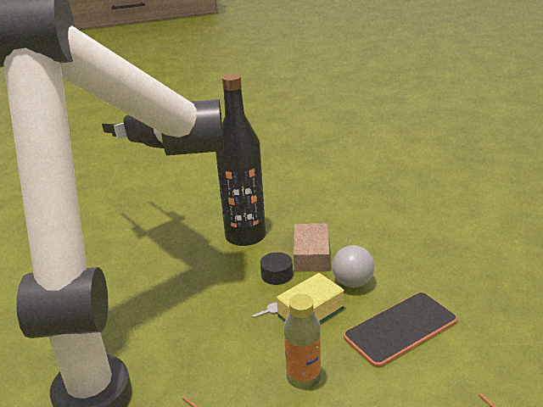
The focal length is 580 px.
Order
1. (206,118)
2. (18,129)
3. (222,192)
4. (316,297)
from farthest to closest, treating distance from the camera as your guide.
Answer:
1. (222,192)
2. (316,297)
3. (206,118)
4. (18,129)

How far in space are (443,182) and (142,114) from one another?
698 millimetres

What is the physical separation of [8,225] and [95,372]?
1.813 ft

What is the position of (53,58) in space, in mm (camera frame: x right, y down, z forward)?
(-232, -155, 618)

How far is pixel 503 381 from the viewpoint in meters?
0.749

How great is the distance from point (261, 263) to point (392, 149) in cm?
54.1

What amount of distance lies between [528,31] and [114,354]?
1.918 meters

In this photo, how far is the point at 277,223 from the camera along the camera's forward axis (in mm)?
1097

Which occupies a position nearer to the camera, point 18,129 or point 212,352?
point 18,129

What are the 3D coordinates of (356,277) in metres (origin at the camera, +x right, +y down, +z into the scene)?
(0.131, 0.114, 0.887)

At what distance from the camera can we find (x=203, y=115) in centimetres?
79.3

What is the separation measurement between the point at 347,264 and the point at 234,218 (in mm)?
229

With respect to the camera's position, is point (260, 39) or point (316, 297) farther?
point (260, 39)

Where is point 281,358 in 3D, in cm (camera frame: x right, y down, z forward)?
(1.4, 21.5, 80.3)

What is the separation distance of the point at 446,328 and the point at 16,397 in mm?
600

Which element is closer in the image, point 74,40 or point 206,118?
point 74,40

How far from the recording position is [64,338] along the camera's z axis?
0.664 meters

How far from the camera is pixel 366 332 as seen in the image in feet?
2.709

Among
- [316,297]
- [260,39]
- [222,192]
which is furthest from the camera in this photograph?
[260,39]

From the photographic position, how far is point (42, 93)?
2.012 feet

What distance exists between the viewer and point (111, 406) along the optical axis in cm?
71.6

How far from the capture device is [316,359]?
73.8 cm

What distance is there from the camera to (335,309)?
86.7cm
